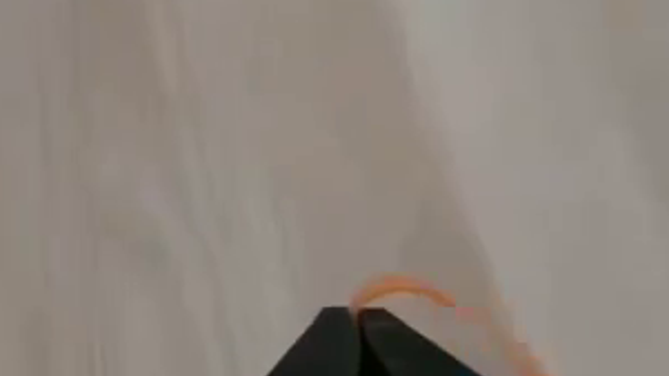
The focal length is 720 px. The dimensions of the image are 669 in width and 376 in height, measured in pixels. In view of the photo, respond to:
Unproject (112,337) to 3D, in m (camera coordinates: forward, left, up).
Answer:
(0.167, 0.053, -0.036)

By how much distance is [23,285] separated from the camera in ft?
0.564

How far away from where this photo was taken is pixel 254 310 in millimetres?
171

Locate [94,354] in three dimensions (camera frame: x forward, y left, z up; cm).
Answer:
(16.5, 5.7, -4.0)

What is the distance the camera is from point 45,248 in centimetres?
17.7

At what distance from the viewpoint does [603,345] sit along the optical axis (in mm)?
171

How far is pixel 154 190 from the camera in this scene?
0.185 m

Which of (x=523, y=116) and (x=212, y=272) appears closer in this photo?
(x=212, y=272)

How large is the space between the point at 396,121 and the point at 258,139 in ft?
0.123

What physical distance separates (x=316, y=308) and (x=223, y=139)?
5.3 centimetres

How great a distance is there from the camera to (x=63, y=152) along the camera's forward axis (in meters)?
0.189

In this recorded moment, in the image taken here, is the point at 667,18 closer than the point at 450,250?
No

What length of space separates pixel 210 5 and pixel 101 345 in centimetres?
10.5

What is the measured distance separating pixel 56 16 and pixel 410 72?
0.106m

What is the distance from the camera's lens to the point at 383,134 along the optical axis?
0.639 feet

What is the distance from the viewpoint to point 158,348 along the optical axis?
0.166m

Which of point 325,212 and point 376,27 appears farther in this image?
point 376,27
